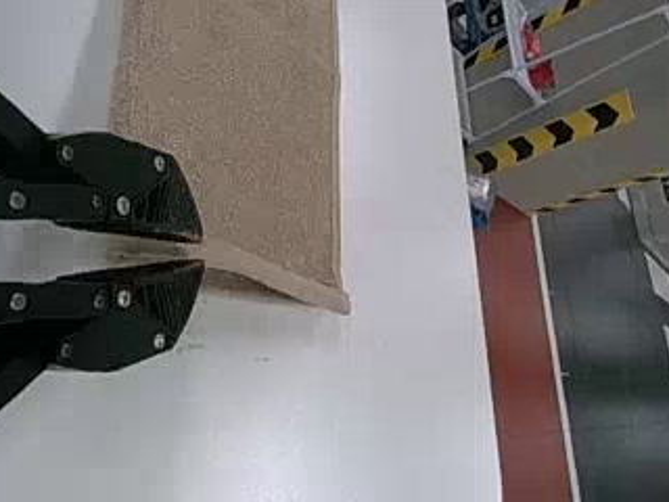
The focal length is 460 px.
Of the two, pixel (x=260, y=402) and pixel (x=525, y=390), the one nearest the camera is pixel (x=260, y=402).
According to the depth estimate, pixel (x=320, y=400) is 30 cm from the camera.
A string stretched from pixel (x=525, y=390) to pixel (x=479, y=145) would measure 138 cm.
